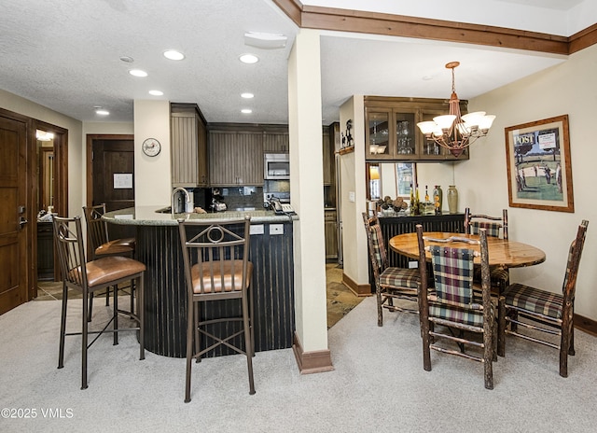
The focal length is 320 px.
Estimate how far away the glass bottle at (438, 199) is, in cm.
431.6
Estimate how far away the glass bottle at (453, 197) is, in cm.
434.8
